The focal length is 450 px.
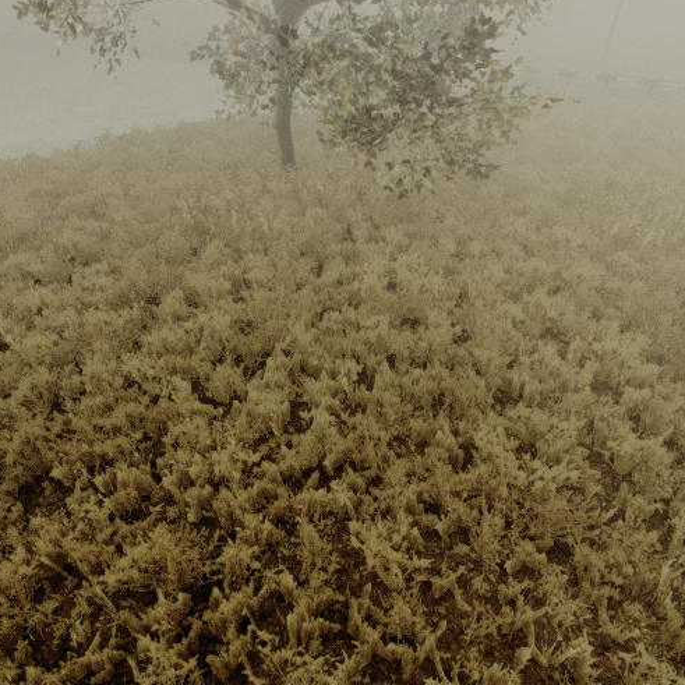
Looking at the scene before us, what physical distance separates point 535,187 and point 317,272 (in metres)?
6.25

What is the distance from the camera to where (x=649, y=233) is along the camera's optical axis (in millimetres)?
8140

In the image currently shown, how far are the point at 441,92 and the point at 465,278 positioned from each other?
124 inches

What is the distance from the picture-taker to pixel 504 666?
3.32 metres

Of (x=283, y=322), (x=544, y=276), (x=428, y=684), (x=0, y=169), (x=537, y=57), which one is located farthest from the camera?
(x=537, y=57)

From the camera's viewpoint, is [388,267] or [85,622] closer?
[85,622]

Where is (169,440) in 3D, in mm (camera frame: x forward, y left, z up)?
(4724, 1820, -1031)

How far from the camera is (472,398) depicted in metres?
4.96

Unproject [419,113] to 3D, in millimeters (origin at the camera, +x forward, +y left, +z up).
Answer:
(7768, -1331, 3954)

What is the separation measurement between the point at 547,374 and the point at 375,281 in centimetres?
282

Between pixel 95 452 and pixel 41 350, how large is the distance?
5.78 ft

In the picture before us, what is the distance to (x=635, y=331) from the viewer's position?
6474mm

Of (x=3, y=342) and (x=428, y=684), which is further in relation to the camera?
(x=3, y=342)

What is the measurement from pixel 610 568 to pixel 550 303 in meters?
3.93

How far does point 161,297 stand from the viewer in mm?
7078

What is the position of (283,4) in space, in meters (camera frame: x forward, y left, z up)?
(9.97, 1.28, 7.41)

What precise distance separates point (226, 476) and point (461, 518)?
230cm

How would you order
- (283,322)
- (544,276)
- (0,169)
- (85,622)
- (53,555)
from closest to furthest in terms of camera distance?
(85,622) < (53,555) < (283,322) < (544,276) < (0,169)

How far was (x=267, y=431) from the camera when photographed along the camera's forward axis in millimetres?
5240

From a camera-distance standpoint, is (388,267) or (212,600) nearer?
(212,600)

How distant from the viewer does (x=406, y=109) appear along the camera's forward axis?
783cm
